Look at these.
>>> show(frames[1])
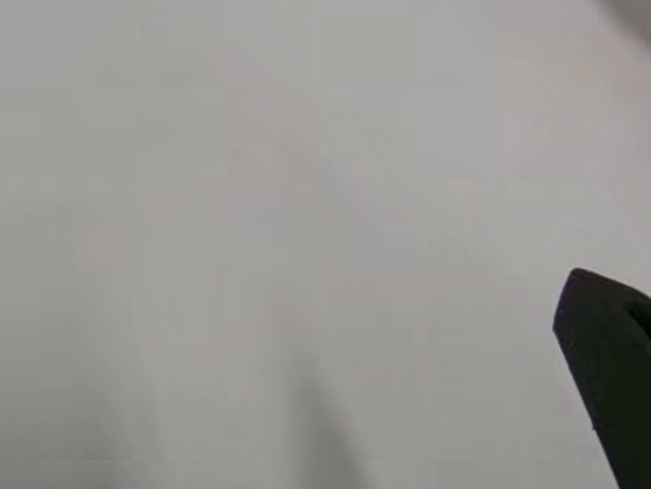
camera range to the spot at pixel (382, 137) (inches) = 12.8
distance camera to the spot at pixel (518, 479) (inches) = 9.2
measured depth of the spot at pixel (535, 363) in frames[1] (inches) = 10.2
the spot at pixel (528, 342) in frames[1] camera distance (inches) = 10.4
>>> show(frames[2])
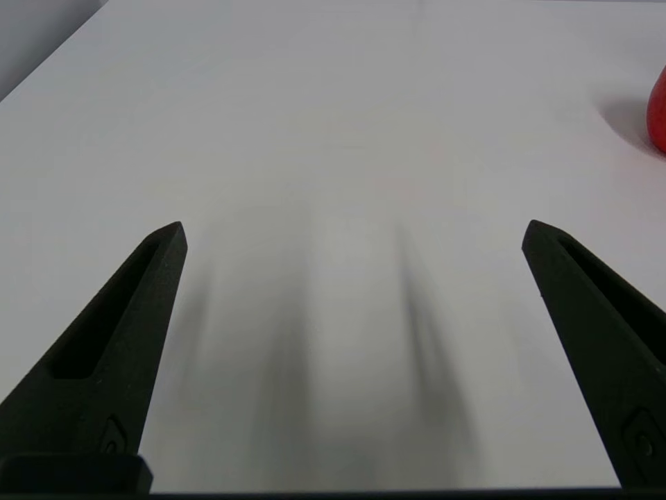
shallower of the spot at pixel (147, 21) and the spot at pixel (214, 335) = spot at pixel (214, 335)
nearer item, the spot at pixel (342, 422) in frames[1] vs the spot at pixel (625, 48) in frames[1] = spot at pixel (342, 422) in frames[1]
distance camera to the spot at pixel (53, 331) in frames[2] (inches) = 8.1
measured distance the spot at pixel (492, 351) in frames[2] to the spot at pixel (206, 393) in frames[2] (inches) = 5.0
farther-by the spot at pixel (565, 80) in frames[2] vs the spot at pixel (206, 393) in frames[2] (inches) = 8.6
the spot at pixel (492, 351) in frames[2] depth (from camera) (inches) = 8.0
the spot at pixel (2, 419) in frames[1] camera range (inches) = 9.4
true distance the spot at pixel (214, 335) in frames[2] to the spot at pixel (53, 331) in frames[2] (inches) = 3.0
